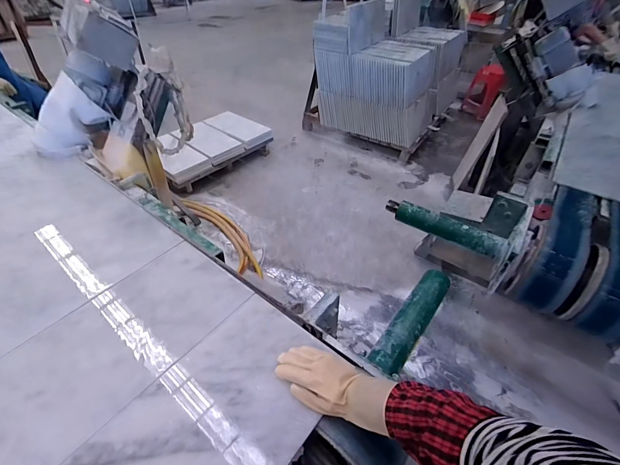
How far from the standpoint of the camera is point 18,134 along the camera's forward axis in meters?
1.433

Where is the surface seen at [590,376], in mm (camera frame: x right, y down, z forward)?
(1254, 646, 1384)

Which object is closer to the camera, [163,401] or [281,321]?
[163,401]

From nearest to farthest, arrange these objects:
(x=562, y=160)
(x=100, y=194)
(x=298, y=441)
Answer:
(x=298, y=441) < (x=100, y=194) < (x=562, y=160)

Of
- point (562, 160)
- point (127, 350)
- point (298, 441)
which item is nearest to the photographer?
point (298, 441)

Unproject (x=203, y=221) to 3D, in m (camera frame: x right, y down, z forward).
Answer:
(-0.740, -0.077, 2.158)

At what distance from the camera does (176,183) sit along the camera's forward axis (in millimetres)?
2235

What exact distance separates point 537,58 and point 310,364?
7.516 feet

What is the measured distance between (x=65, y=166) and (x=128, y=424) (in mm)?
1139

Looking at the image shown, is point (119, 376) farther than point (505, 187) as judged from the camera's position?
No

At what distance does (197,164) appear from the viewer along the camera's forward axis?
230.9 cm

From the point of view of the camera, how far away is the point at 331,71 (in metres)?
2.589

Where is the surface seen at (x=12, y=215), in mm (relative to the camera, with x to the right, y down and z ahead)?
(-1014, -59, 1055)

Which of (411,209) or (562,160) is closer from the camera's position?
(411,209)

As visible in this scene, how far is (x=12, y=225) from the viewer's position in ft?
3.333

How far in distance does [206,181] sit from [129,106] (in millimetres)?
1222

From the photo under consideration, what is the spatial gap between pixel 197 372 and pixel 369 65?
96.44 inches

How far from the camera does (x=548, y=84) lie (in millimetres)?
2027

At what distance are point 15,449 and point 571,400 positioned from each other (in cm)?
172.7

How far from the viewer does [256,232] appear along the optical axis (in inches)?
83.87

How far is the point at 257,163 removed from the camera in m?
2.744

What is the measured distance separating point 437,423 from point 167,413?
0.492 m

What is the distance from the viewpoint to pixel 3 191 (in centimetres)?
114.1
